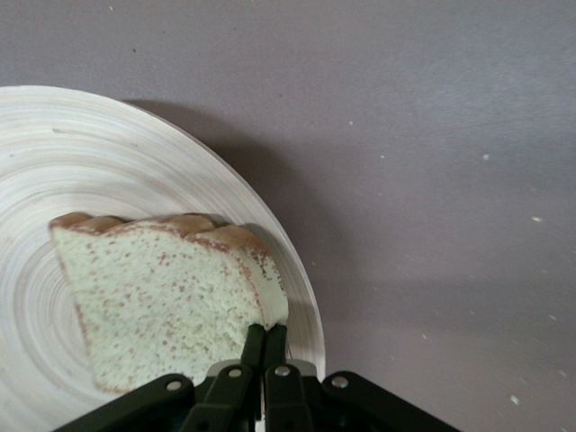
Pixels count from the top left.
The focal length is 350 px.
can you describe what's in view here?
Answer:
a slice of bread with a brown crust sits on a round, pale plate with a swirly ring pattern. the plate is on a plain greyish surface with a few small specks on it. a black gripper reaches in from the bottom, right by the edge of the bread.
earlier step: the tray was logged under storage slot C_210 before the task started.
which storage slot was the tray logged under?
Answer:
slot C_210
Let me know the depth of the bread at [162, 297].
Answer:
18.6 cm
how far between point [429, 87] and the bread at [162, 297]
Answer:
17.9 cm
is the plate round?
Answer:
yes, it's round
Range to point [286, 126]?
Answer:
19.4 cm
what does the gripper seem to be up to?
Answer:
it looks like it's picking up or putting down a slice of bread on a plate.
